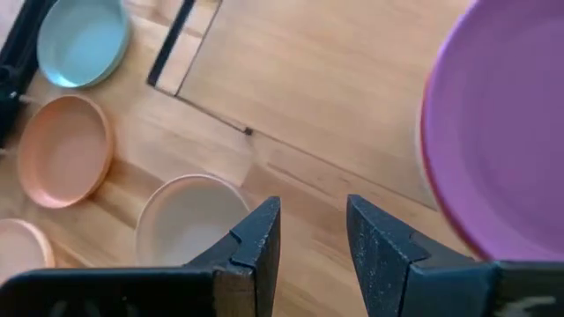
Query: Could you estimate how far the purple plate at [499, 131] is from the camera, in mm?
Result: The camera is separated from the purple plate at [499, 131] by 167mm.
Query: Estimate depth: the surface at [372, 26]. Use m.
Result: The depth of the surface at [372, 26] is 0.230m.
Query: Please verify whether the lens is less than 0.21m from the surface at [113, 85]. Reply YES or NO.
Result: NO
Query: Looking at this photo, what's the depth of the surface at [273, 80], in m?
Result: The surface at [273, 80] appears at a camera distance of 0.246m.
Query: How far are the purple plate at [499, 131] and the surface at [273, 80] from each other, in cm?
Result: A string stretched from the purple plate at [499, 131] to the surface at [273, 80] would measure 16.6cm.
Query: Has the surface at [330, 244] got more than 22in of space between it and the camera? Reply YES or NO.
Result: NO
